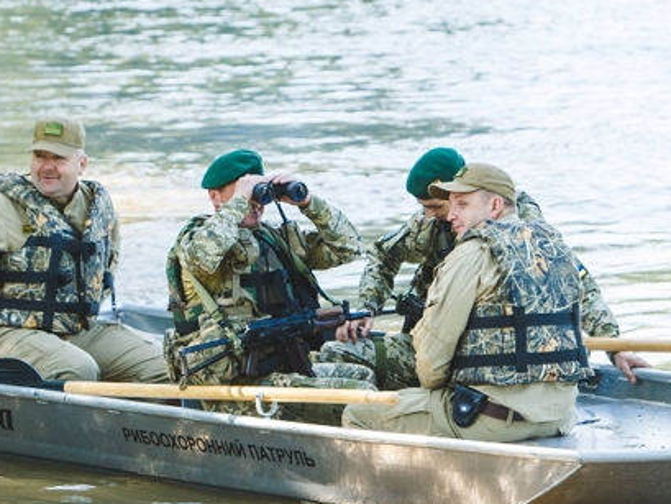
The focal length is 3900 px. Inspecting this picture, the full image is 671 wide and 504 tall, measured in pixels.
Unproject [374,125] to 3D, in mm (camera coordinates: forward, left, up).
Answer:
(37000, -374, 1199)

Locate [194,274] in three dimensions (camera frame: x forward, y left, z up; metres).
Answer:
(15.95, 0.58, -0.09)

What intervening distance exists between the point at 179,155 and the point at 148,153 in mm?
474

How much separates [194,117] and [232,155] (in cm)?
2281

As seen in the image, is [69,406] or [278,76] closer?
[69,406]

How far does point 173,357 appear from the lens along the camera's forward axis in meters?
16.2

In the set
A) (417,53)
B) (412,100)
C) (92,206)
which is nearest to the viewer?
(92,206)

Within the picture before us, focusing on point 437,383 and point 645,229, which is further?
point 645,229

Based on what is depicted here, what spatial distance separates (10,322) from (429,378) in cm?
302

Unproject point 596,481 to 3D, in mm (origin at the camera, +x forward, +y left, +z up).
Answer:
(14368, -960, -845)

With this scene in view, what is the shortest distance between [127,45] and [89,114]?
11787 millimetres

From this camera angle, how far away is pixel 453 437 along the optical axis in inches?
592

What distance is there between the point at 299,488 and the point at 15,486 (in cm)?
168

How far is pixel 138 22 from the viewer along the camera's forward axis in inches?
2205

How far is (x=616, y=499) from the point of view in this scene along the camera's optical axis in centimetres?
1462

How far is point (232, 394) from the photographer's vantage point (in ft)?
51.1

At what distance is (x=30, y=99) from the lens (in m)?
41.8

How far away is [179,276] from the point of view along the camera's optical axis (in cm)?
1621

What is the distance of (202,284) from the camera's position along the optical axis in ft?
52.8

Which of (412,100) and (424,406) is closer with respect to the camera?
(424,406)

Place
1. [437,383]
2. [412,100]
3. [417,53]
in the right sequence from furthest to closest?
[417,53] → [412,100] → [437,383]

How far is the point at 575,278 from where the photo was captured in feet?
48.5

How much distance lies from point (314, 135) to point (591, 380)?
18.8 metres
